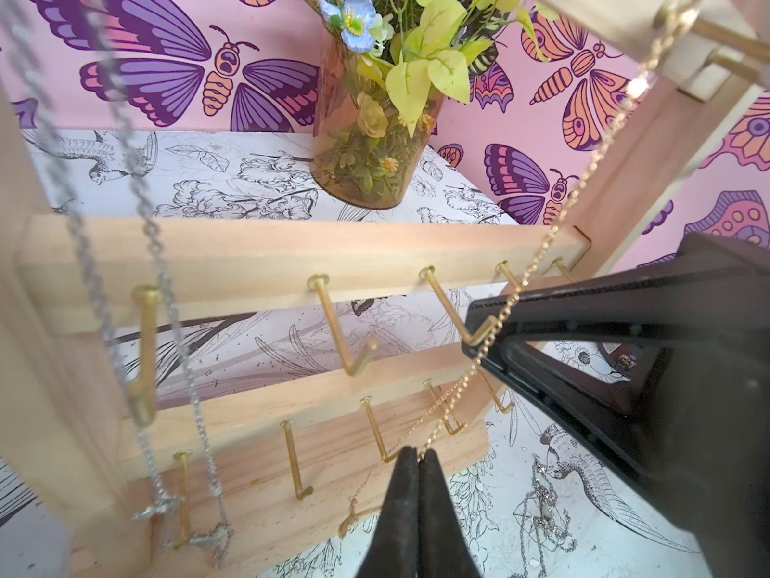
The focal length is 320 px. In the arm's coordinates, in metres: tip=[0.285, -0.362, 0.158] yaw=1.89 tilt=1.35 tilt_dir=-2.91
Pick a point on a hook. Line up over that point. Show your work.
Hook: at (317, 282)
Where the gripper would land: (326, 576)
Error right in the image ≈ -0.042 m
Error up in the image ≈ 0.037 m
Image right, in the arm's axes = (cos(yaw), sin(yaw)) = (cos(1.89), sin(1.89)) = (-0.314, 0.949)
Image up, in the arm's axes = (-sin(yaw), cos(yaw)) = (-0.949, -0.314)
Move = error right * image right + error up * image up = -0.042 * (-0.314, 0.949) + 0.037 * (-0.949, -0.314) = (-0.022, -0.051) m
Target = tip + move = (0.285, -0.362) + (-0.022, -0.051) = (0.263, -0.413) m
Length of the move = sqrt((-0.022)^2 + (-0.051)^2) = 0.056 m
Lined up to begin with (within 0.02 m)? 0.056 >= 0.02, so no
